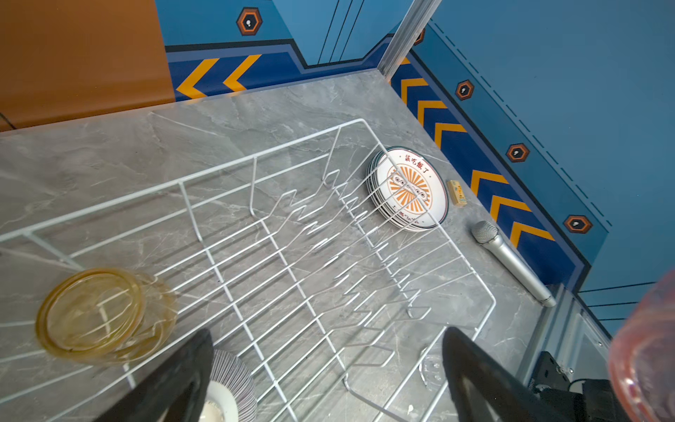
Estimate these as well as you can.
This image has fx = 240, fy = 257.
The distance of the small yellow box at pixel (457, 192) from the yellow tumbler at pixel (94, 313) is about 642 millimeters.
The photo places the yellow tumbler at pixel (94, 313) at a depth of 183 millimeters.
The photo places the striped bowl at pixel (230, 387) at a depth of 229 millimeters.
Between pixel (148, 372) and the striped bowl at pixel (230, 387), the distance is 108 millimeters.
